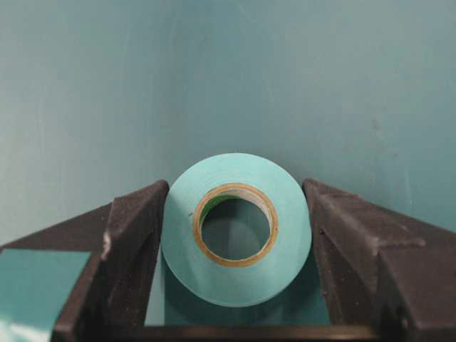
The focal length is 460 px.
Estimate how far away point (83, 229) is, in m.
0.102
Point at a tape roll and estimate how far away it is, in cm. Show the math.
Position in the image: (246, 281)
Edges: (236, 153), (236, 306)
Span in the image = 306 - 153 = 153 px
Physical span ~ 5.2 cm
Depth = focal length * physical span / span in the image = 460 * 5.2 / 153 = 15.6 cm
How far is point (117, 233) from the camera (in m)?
0.102
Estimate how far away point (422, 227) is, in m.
0.102
